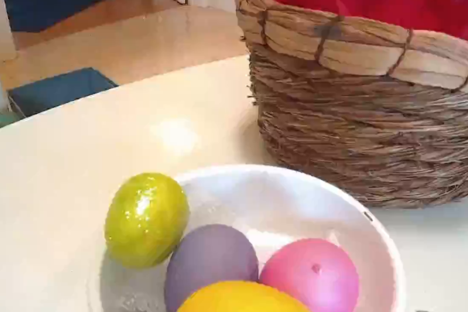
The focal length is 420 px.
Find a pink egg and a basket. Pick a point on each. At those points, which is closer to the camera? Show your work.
Pink egg: at (312, 270), depth ~ 16.4 cm
Basket: at (403, 116), depth ~ 23.8 cm
Compare the depths: 16.4 < 23.8
Closer: pink egg
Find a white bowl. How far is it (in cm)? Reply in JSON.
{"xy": [277, 205], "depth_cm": 24.0}
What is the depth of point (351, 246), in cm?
21.6
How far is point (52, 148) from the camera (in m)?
0.33
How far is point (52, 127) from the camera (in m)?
0.35
